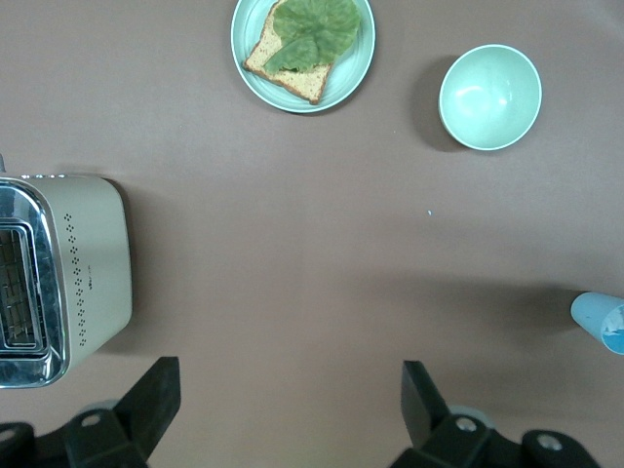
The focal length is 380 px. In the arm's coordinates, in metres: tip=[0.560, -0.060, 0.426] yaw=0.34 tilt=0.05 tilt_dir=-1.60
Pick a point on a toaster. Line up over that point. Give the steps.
Toaster: at (65, 287)
Spot straight below the gripper: (313, 241)
Gap right in the picture: about -0.285 m
Gap up in the picture: about -0.026 m
Picture right, in the arm's axes = (cos(yaw), sin(yaw)) = (cos(0.34), sin(0.34)) = (0.943, 0.333)
Picture up, in the arm's axes = (-sin(yaw), cos(yaw)) = (-0.333, 0.943)
Move = gap right * picture right + gap up * picture up = -0.285 * (0.943, 0.333) + (-0.026) * (-0.333, 0.943) = (-0.260, -0.119) m
Goal = tip + move = (0.560, -0.060) + (-0.260, -0.119) = (0.300, -0.179) m
Distance to move = sqrt((-0.260)^2 + (-0.119)^2) = 0.286 m
Lined up already (within 0.02 m)? 0.286 >= 0.02, so no
